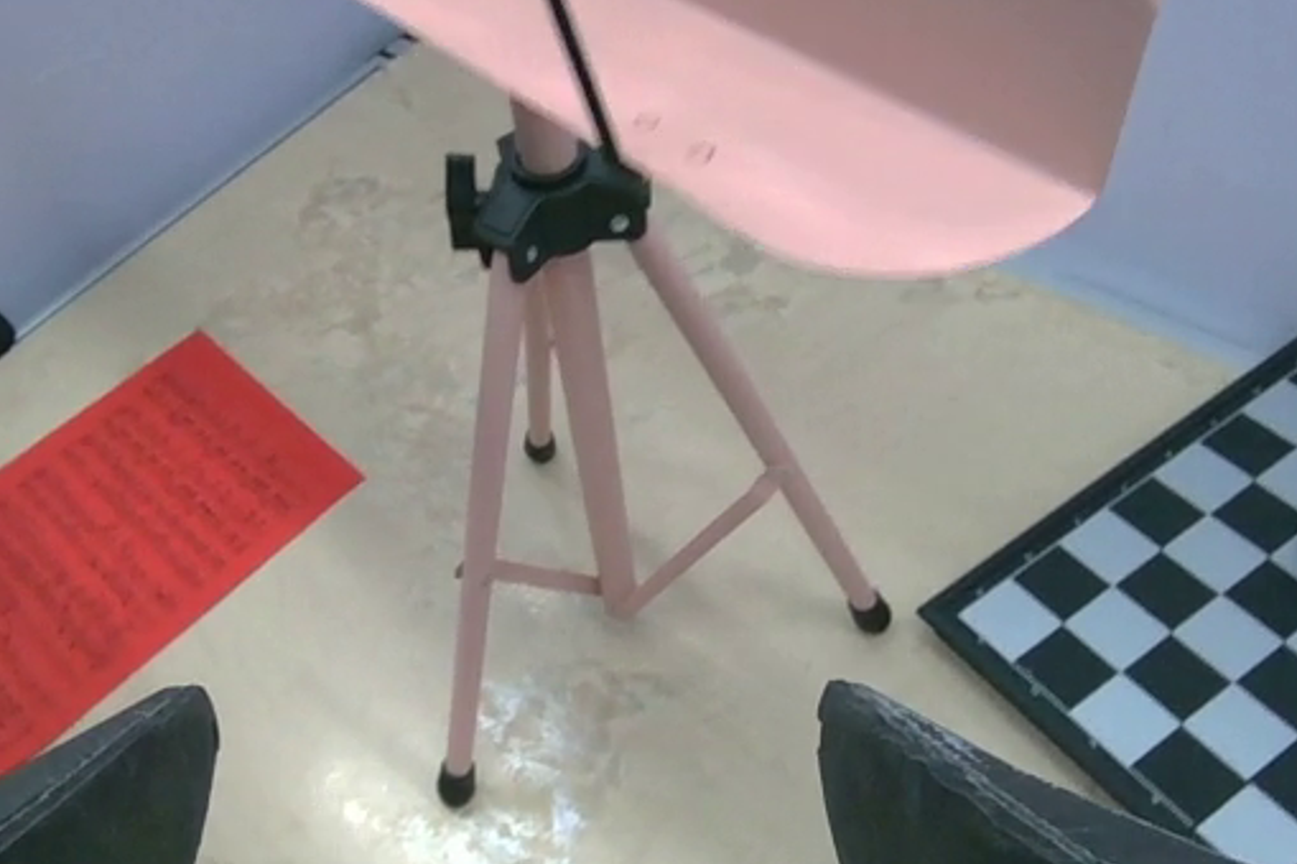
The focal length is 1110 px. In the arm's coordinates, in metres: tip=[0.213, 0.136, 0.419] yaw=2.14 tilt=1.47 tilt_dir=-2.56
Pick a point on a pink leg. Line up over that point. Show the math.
Pink leg: at (503, 294)
Where the gripper would land: below the image
Error right in the image ≈ -0.023 m
Error up in the image ≈ 0.245 m
Image right, in the arm's axes = (cos(yaw), sin(yaw)) = (cos(2.14), sin(2.14)) = (-0.539, 0.842)
Image up, in the arm's axes = (-sin(yaw), cos(yaw)) = (-0.842, -0.539)
Move = error right * image right + error up * image up = -0.023 * (-0.539, 0.842) + 0.245 * (-0.842, -0.539) = (-0.194, -0.151) m
Goal = tip + move = (0.213, 0.136) + (-0.194, -0.151) = (0.019, -0.015) m
Distance to move = sqrt((-0.194)^2 + (-0.151)^2) = 0.246 m
Lined up before the move (within 0.02 m)? 0.246 >= 0.02, so no
